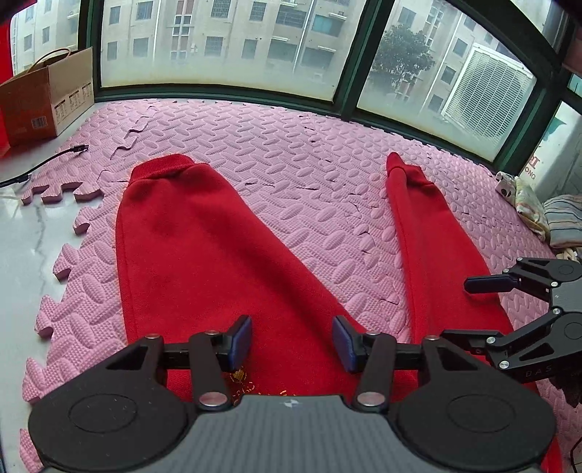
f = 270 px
Tell me if point (127,268) is nearer to the camera than 30 cm.
Answer:
yep
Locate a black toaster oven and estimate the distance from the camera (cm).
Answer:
no black toaster oven visible
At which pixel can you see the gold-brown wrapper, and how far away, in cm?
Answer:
can't see any gold-brown wrapper
What's the z-distance of the pink foam mat at (291,153) from the camera, in cm? A rough figure will do. Digits only.
Answer:
36
